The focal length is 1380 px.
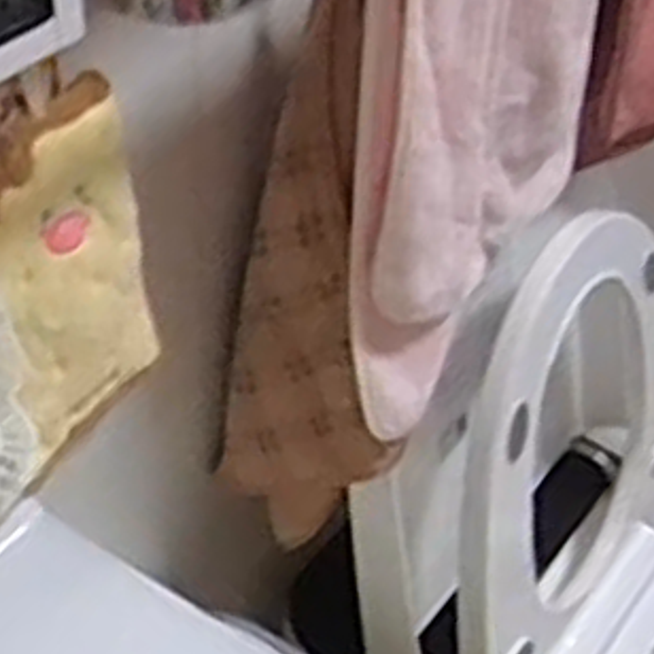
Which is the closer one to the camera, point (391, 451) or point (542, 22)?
point (542, 22)

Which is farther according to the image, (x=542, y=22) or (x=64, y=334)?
(x=542, y=22)

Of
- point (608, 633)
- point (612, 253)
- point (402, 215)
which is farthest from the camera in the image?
point (608, 633)

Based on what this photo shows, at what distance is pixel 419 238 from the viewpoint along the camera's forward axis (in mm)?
853

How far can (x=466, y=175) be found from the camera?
87.6 cm

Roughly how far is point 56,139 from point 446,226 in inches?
10.45

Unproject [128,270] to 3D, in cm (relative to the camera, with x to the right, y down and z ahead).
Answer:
(-11.6, -3.3, 81.5)

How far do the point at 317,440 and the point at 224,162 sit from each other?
8.74 inches

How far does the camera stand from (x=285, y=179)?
92.5 cm

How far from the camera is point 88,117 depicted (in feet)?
2.453

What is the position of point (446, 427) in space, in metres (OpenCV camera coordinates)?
(0.101, 0.085, 1.166)

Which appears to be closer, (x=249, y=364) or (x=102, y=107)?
(x=102, y=107)

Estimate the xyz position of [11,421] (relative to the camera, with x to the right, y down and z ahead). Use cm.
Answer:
(-14.8, 4.4, 65.8)

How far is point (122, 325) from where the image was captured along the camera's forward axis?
83.1 cm

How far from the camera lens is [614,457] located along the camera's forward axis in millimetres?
1425

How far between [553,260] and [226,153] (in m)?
0.333

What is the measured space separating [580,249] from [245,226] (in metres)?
0.315

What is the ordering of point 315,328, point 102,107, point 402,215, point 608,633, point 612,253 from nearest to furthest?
1. point 102,107
2. point 402,215
3. point 315,328
4. point 612,253
5. point 608,633

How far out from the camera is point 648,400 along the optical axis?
1353mm

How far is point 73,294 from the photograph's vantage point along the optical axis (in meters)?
0.777

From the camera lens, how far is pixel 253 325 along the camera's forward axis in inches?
39.38

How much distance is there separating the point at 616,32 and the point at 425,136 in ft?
1.058

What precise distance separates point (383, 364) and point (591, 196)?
1.161 feet
